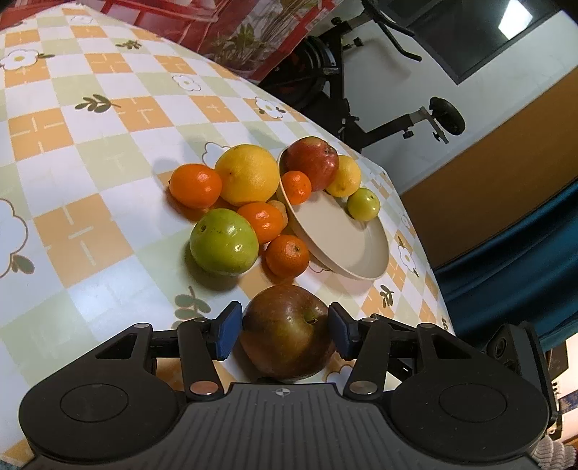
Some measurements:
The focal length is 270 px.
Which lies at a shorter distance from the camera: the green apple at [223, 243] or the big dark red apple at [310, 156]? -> Between the green apple at [223, 243] and the big dark red apple at [310, 156], the one more in the foreground is the green apple.
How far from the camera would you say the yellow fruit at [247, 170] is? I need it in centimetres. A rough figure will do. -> Seen from the camera, the yellow fruit at [247, 170] lies at a depth of 21 centimetres.
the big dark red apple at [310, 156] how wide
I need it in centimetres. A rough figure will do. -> The big dark red apple at [310, 156] measures 6 centimetres across.
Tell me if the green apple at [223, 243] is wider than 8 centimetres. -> no
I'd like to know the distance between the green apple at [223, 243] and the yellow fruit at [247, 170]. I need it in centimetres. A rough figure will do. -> The Euclidean distance from the green apple at [223, 243] to the yellow fruit at [247, 170] measures 7 centimetres.
